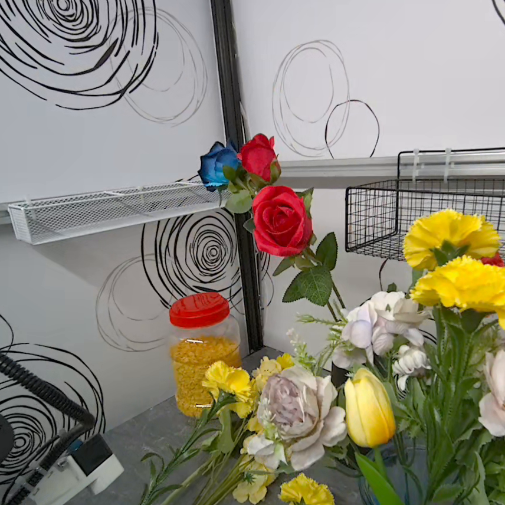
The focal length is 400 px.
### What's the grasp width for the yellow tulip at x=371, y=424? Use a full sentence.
The yellow tulip at x=371, y=424 measures 0.029 m across.

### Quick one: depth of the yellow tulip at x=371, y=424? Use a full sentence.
The yellow tulip at x=371, y=424 appears at a camera distance of 0.253 m.

